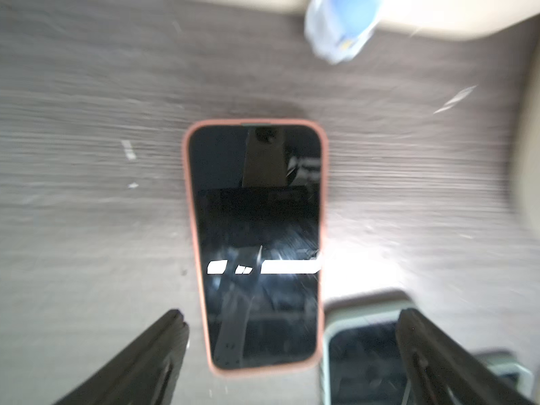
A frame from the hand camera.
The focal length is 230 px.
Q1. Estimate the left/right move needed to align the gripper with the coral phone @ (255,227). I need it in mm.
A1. 18 millimeters left

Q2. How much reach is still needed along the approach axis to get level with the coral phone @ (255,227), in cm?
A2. 4.4 centimeters

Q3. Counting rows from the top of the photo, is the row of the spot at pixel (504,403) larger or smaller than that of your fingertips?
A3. larger

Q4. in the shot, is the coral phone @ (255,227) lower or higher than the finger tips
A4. higher

